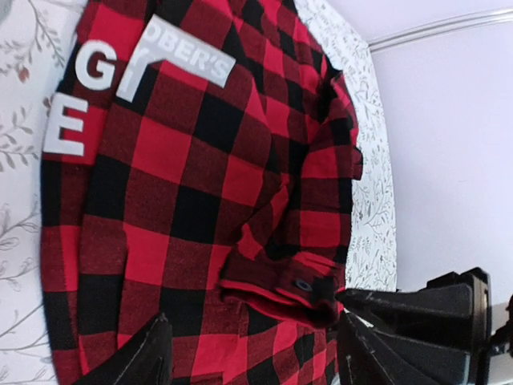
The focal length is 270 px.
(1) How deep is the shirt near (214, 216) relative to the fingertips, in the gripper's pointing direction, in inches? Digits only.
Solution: 4.5
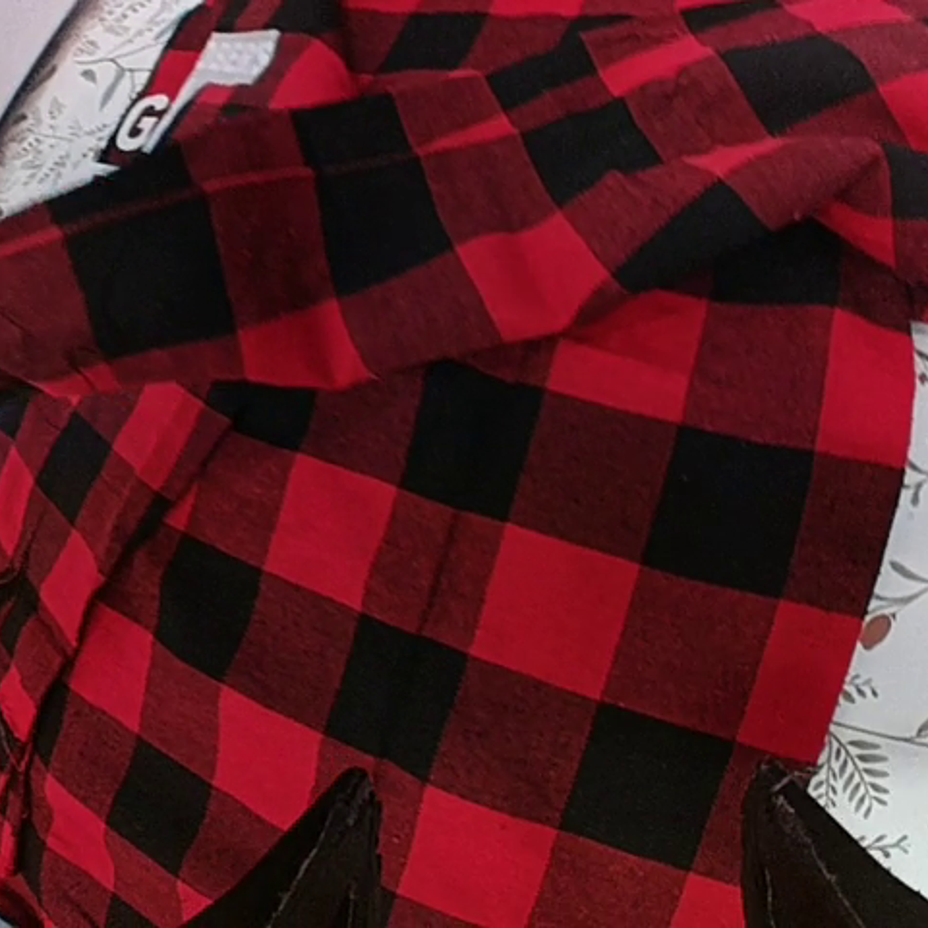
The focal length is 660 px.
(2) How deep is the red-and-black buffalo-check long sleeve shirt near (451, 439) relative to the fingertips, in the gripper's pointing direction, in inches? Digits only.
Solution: 4.5
